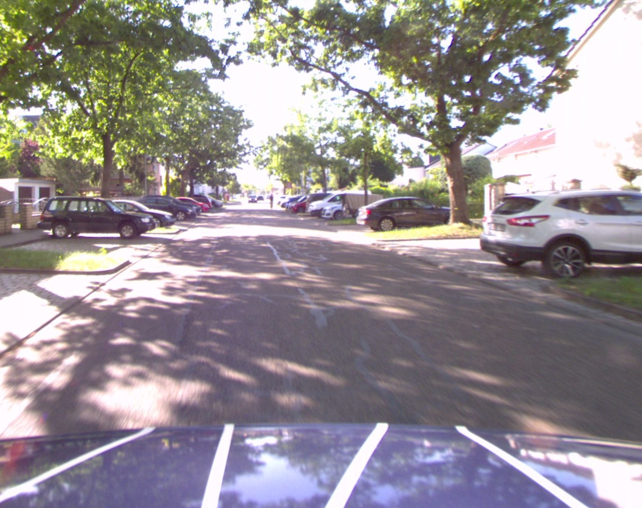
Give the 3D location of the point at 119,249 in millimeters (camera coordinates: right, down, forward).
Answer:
(-6780, -90, 13636)

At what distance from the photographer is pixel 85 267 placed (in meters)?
9.20

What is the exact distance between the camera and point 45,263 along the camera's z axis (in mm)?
8987

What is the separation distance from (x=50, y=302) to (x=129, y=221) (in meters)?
9.43

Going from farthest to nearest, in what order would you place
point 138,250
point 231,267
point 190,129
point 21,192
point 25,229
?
1. point 190,129
2. point 21,192
3. point 25,229
4. point 138,250
5. point 231,267

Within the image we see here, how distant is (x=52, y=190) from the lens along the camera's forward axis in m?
30.4

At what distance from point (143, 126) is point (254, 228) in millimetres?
7396

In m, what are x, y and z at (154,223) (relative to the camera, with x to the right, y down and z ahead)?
(-6.85, -1.13, 16.72)

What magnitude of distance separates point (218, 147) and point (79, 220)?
26.6 metres

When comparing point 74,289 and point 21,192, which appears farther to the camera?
point 21,192

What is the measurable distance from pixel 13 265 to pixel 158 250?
5.40 meters

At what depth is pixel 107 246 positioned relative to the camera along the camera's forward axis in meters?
14.2

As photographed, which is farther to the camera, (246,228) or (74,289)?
(246,228)

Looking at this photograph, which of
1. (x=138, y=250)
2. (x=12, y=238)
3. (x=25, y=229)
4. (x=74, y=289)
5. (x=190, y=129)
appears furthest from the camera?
(x=190, y=129)

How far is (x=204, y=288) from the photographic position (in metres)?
8.09

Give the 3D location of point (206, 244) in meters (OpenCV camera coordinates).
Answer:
(-4.35, -0.31, 15.43)

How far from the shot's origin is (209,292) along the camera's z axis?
7.80 m

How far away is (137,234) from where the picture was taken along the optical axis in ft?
51.8

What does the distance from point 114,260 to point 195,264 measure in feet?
7.91

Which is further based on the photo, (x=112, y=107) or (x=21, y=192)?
(x=21, y=192)

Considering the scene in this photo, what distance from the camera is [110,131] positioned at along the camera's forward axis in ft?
53.2

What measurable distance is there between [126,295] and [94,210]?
10876 millimetres

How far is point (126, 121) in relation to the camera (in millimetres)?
16990
